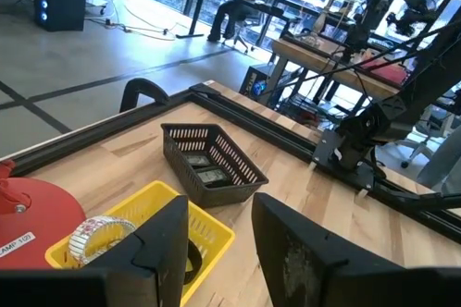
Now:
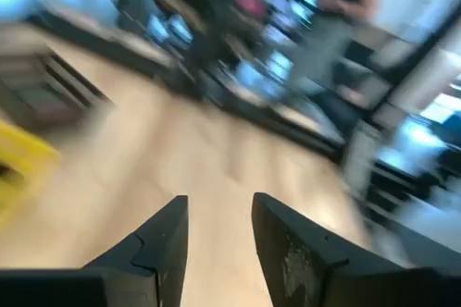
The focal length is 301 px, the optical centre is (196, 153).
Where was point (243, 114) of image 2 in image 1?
[389, 194]
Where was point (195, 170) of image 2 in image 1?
hidden
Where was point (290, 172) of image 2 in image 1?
hidden
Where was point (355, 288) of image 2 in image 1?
on the gripper
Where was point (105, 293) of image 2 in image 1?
on the gripper
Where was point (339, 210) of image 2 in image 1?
out of view
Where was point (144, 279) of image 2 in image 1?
on the gripper
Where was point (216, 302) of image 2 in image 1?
out of view
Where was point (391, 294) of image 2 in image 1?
on the gripper
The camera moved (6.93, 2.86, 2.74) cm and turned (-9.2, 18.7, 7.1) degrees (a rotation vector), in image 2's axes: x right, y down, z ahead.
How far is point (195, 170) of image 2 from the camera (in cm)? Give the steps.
Same point in image 1: hidden, so can't triangulate
Estimated depth ≈ 46.0 cm
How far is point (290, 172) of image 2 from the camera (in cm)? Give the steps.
Same point in image 1: hidden, so can't triangulate
Estimated depth ≈ 56.3 cm
